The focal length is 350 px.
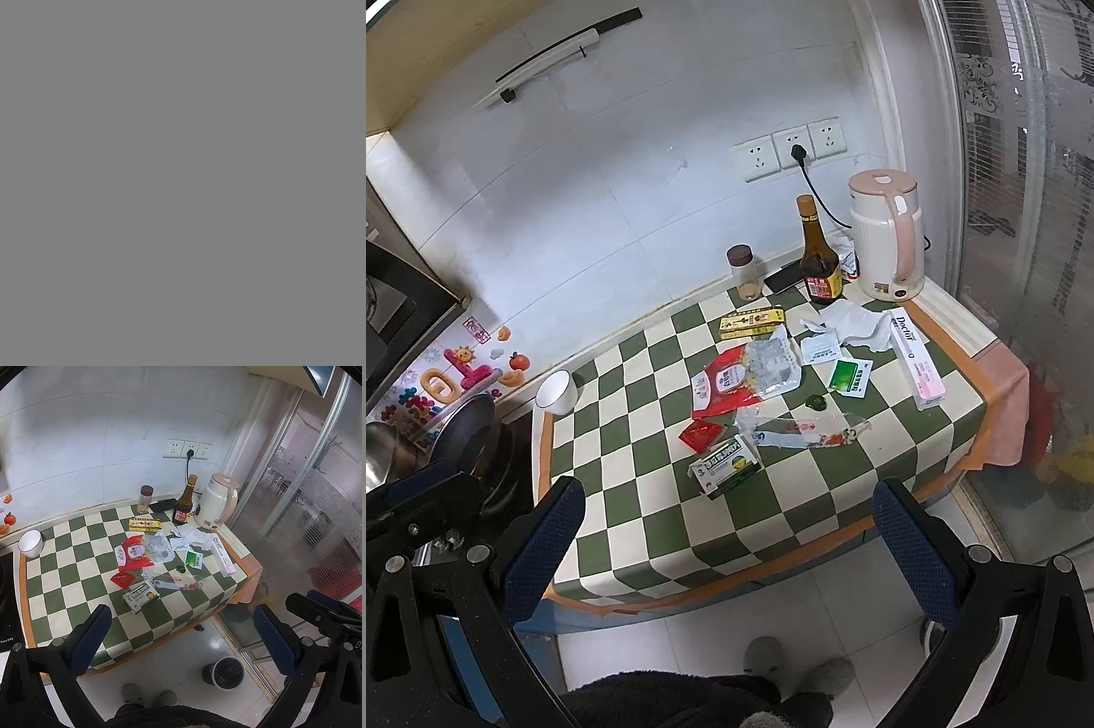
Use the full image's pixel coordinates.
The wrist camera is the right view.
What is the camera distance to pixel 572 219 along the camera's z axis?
24.51 inches

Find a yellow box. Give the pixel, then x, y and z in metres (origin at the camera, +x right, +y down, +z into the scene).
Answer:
(751, 322), at (0.045, -0.088, 0.739)

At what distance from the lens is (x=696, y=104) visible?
54.0 centimetres

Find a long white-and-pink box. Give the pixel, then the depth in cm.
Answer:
(919, 359), 51.9 cm

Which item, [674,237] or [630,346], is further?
[630,346]

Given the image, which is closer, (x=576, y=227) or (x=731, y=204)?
(x=576, y=227)

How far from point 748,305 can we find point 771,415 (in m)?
0.315

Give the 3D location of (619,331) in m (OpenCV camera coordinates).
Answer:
(-0.277, -0.083, 0.836)

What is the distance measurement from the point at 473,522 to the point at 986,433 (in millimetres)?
1138

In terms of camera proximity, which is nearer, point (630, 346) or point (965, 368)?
point (965, 368)

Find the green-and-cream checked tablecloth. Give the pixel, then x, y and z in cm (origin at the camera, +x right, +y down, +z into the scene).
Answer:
(787, 504), at (8.6, 20.8, 47.8)

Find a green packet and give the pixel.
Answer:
(848, 377)

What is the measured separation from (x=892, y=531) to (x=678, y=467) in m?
0.523

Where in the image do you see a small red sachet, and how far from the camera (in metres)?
(701,436), 0.606 metres

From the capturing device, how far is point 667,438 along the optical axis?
0.629m

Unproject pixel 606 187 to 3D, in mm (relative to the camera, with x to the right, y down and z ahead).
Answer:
(-249, -361, 605)

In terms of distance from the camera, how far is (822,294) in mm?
696

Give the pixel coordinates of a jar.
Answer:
(746,272)

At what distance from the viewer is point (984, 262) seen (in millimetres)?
577

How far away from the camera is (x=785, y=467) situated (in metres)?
0.515

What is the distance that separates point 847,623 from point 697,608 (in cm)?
54.1

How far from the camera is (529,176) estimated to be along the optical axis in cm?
52.5

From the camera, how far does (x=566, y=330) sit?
785mm
